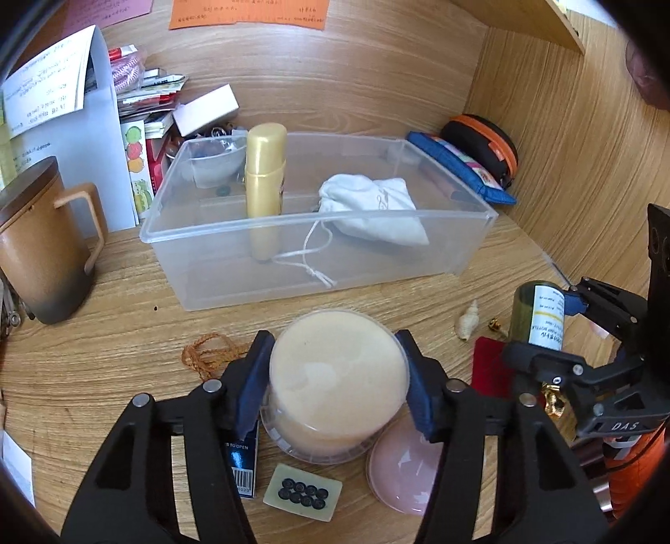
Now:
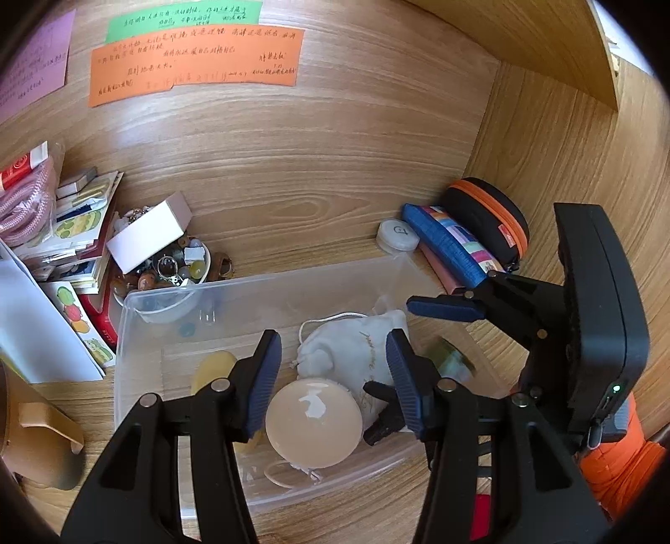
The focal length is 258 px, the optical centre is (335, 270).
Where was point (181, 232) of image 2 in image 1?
[235, 107]
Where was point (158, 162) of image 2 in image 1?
[217, 72]
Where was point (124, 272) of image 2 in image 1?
[183, 135]
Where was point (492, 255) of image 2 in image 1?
[485, 168]
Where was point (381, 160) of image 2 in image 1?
[389, 91]
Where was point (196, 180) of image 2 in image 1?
[245, 88]
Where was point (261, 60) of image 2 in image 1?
[300, 11]
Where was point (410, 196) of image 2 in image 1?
[414, 126]
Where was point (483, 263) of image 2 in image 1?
[476, 168]
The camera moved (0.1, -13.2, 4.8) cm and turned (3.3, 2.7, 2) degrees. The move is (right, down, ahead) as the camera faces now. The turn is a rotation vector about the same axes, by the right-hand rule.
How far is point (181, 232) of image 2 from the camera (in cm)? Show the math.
In image 1: (235, 107)
Lens distortion: too large to triangulate
Depth ≈ 18.1 cm
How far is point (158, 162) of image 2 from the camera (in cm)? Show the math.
In image 1: (217, 72)
Lens distortion: too large to triangulate
Depth ≈ 19.1 cm
